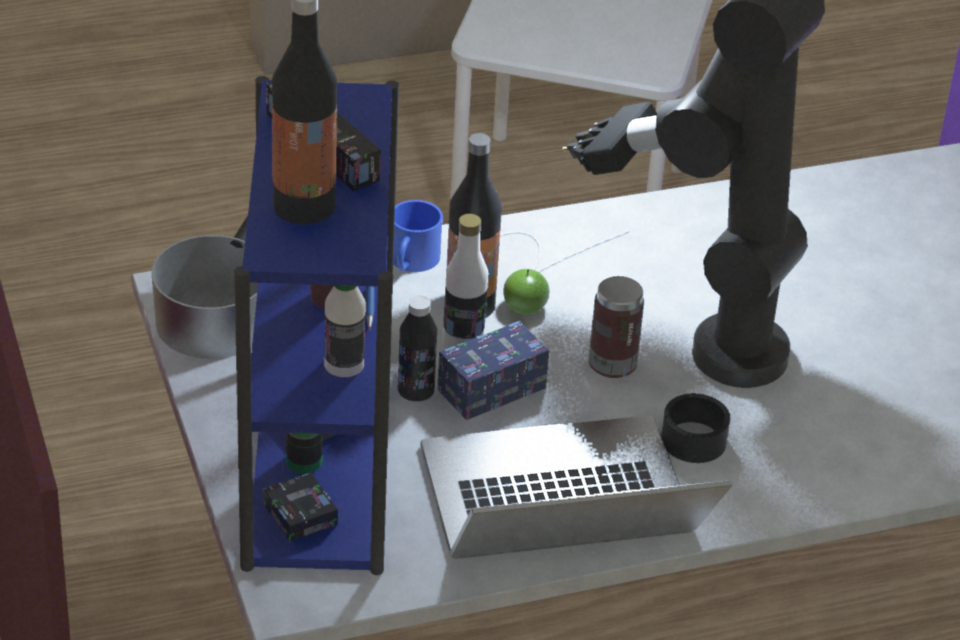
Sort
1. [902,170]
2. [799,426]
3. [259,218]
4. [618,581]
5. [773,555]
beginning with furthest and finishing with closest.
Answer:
[773,555] > [902,170] > [799,426] > [618,581] > [259,218]

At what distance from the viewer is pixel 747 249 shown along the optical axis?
3.41 meters

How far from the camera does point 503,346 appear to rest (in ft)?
11.44

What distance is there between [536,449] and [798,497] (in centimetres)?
36.5

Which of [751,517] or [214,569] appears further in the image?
[214,569]

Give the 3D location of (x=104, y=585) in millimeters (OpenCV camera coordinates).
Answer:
(-627, 443, 4131)

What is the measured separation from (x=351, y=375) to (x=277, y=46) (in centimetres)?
223.9

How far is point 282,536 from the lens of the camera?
325.5cm

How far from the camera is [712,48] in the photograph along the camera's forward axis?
5.47 metres

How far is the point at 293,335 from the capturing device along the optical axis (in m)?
3.20

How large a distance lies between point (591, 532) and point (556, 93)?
2201 mm

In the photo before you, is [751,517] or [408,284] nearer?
[751,517]

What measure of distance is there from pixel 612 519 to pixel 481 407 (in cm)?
35.3

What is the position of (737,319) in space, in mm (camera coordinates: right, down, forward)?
(366, -1, 3512)

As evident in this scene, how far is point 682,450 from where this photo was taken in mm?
3418

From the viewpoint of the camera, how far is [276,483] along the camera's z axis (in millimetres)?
3331

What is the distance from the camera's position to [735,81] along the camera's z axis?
3.27 meters
